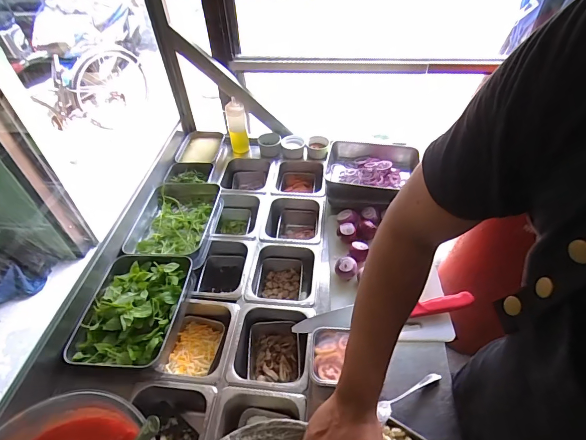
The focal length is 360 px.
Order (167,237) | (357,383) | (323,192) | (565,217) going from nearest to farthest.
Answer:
(565,217), (357,383), (167,237), (323,192)

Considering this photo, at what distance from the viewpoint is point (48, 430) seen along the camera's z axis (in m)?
0.557

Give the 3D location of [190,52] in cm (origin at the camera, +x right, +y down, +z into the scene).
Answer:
(-27.7, -45.4, 96.3)

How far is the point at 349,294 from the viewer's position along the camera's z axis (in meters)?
0.785

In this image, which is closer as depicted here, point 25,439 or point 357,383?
point 357,383

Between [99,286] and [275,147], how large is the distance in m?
0.635

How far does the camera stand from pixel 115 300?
2.417 ft

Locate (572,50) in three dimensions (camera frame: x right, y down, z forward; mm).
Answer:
(175, -106, 222)

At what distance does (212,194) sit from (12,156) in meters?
0.993

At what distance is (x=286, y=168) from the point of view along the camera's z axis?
3.731 feet

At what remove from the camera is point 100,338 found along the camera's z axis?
71.5 centimetres

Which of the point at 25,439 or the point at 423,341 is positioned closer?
the point at 25,439

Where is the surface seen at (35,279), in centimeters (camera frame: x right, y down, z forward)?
(-122.7, 28.2, 169.7)

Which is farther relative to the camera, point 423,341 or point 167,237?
point 167,237

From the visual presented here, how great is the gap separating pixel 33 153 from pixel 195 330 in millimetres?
1143

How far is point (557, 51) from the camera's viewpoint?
229mm

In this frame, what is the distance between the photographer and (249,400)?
0.665 meters

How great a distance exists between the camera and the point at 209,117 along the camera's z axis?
1.497m

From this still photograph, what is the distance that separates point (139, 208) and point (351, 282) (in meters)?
0.565

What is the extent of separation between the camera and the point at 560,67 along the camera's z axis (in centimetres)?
22.7

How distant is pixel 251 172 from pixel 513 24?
1.859m

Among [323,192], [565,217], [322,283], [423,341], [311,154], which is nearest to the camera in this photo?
[565,217]

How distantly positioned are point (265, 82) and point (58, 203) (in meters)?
1.111
